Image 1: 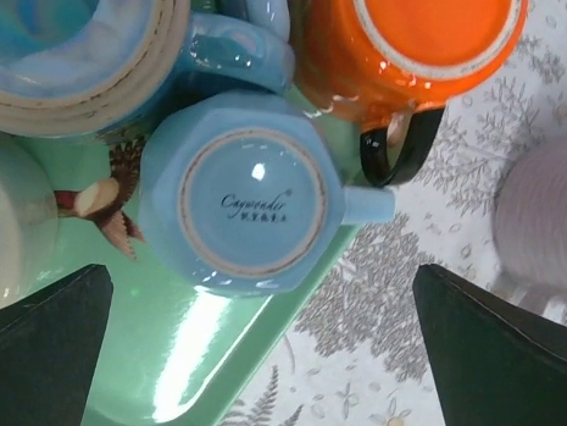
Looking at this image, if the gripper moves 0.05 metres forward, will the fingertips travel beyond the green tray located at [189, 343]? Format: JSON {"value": true}
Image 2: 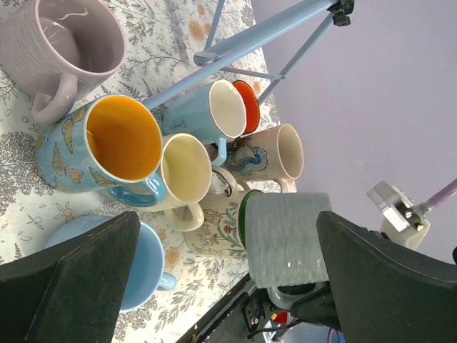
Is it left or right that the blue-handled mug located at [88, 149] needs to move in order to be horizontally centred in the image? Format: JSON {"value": "right"}
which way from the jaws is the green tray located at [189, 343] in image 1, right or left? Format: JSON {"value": "left"}
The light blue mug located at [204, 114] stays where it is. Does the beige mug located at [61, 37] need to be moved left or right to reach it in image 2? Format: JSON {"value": "right"}
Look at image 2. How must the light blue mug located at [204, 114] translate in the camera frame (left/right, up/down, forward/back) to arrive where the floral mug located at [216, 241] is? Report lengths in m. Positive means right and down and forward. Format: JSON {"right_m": 0.014, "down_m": 0.175, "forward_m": 0.039}
